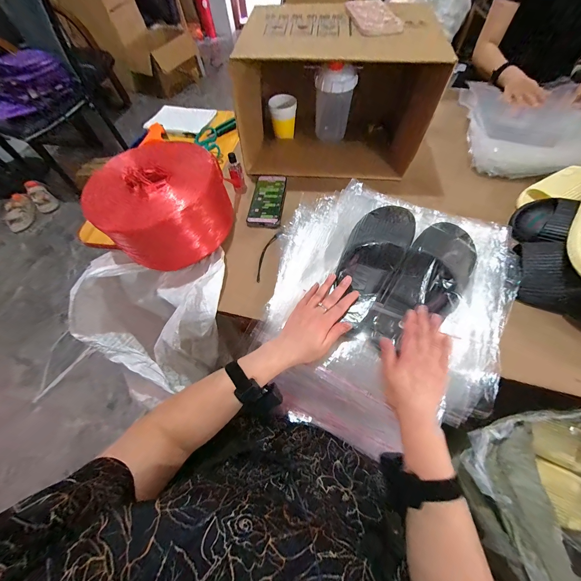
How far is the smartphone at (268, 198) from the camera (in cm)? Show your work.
Edges: (273, 175), (261, 227)
Real size across the view: about 12.7 cm
Apparent size = sqrt((273 - 261)^2 + (227 - 175)^2) = 53 px
Focal length: about 260 px
Depth = focal length * real size / apparent size = 260 * 12.7 / 53 = 62.3 cm
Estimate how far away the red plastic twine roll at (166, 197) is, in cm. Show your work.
Edges: (80, 203), (232, 204)
Real size across the view: about 32.6 cm
Apparent size = sqrt((232 - 80)^2 + (204 - 203)^2) = 152 px
Depth = focal length * real size / apparent size = 260 * 32.6 / 152 = 55.8 cm
